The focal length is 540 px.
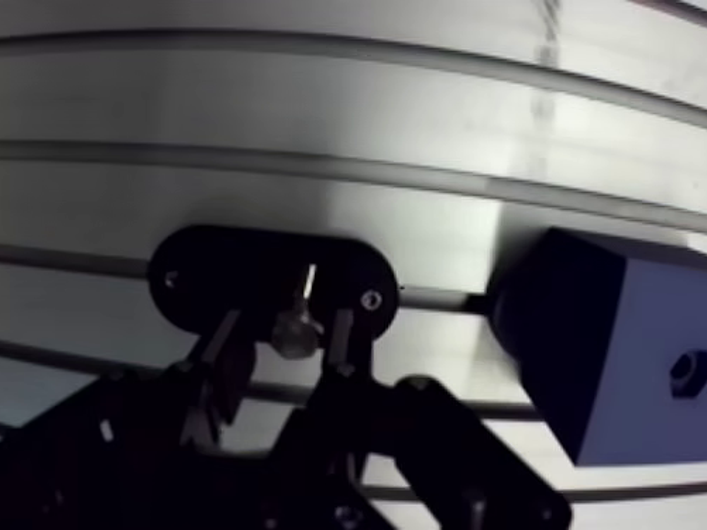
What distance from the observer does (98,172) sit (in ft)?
0.71

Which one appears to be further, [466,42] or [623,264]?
[466,42]

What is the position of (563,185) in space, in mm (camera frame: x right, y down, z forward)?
(88, -34, 215)

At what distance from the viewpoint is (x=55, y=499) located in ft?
0.33

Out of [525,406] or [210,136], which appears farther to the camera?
[525,406]

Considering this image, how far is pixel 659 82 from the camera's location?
20.3 cm

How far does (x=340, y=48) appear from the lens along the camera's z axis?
210 millimetres

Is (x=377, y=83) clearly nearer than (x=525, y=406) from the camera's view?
Yes

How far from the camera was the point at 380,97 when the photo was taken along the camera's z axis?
0.684ft

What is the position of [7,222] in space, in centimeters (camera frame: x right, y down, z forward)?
(-16.6, -2.1, 22.0)

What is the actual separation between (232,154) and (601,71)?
16.1 centimetres

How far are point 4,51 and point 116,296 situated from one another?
0.443 feet

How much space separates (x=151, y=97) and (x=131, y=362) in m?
0.12

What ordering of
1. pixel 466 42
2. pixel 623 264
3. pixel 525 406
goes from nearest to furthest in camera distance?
pixel 623 264
pixel 466 42
pixel 525 406

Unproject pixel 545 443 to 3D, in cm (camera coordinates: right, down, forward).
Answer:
(9.3, 8.7, 24.1)

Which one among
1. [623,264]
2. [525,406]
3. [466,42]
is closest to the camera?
[623,264]

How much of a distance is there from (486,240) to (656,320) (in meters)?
0.08

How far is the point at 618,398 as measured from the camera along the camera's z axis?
160 millimetres

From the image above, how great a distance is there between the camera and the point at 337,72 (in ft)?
0.68

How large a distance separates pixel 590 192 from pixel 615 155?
0.02 m

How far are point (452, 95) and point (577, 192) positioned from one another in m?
0.07

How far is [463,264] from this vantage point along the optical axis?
223 mm

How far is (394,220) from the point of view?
0.22m
